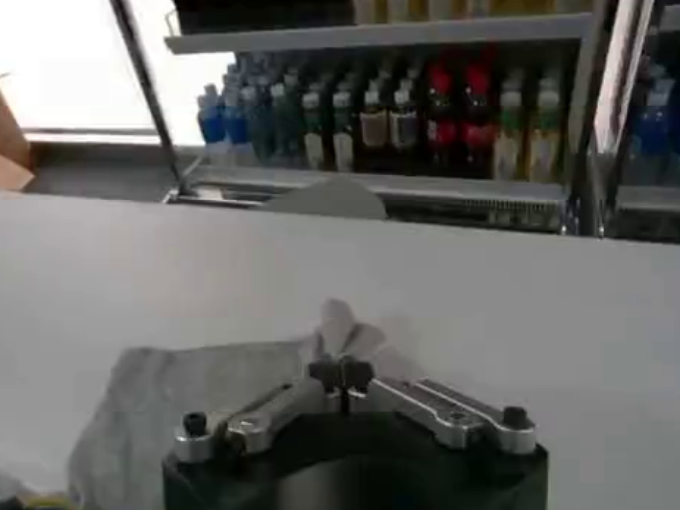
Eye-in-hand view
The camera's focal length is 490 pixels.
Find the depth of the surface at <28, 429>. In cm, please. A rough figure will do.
23 cm
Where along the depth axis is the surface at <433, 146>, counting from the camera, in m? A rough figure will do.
1.07 m
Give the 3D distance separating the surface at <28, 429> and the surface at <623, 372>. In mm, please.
281 mm
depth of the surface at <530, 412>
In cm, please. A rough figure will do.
21 cm
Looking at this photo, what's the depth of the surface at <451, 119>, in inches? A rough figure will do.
41 in
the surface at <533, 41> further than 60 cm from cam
Yep
